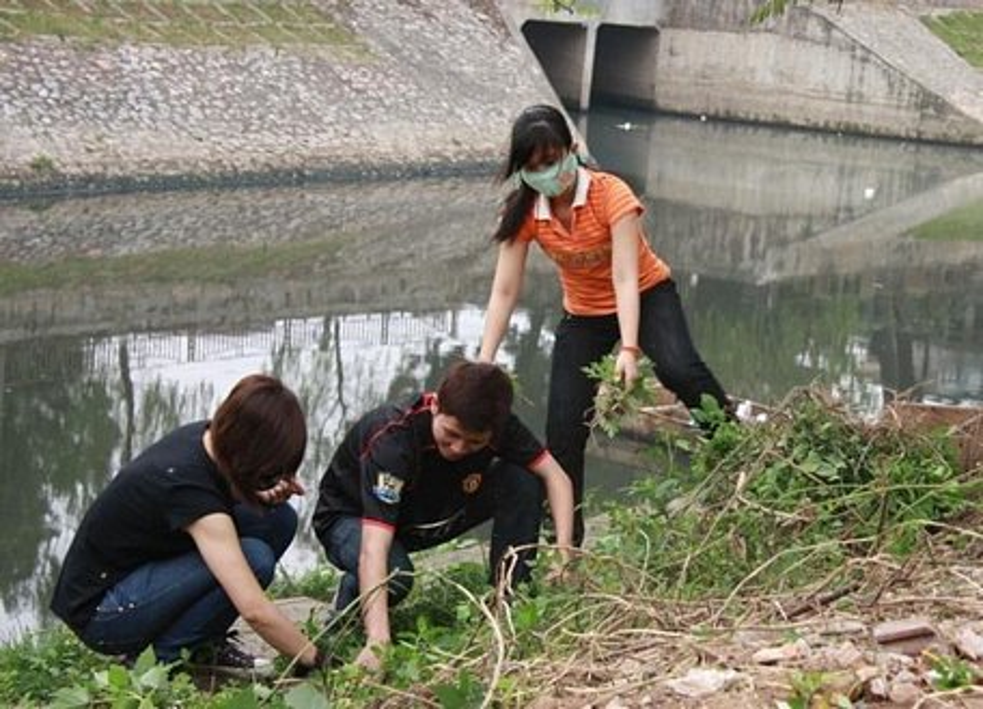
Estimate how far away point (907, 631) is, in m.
3.798
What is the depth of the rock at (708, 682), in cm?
361.9
